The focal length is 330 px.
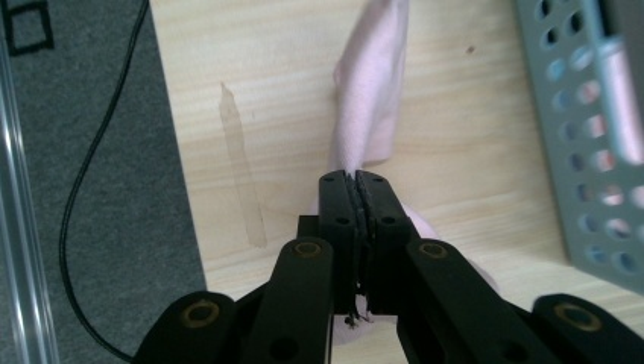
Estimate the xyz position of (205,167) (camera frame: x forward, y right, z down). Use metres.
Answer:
(0.178, -0.063, -0.008)

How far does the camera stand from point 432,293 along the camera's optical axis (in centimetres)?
6.1

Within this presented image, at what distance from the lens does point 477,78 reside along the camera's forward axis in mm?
179

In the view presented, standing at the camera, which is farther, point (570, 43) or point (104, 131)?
point (104, 131)

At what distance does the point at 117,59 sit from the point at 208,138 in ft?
2.653

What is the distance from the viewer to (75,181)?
805 mm

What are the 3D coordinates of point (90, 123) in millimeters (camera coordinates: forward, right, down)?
(802, -568, -144)

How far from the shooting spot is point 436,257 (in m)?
0.072

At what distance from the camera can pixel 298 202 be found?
0.178 metres

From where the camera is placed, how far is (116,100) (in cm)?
80.2

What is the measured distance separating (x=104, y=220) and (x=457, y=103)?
888 millimetres

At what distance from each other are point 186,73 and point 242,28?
39 millimetres

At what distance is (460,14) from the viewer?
0.178 metres

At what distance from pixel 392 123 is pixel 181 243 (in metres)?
0.764

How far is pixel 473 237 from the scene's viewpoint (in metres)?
0.179

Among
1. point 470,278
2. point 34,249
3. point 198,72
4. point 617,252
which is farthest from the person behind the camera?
point 34,249

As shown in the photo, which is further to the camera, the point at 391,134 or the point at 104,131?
the point at 104,131

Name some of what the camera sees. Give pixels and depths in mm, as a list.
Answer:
- pink sock [368,99]: 148 mm
- basket wall [593,144]: 143 mm
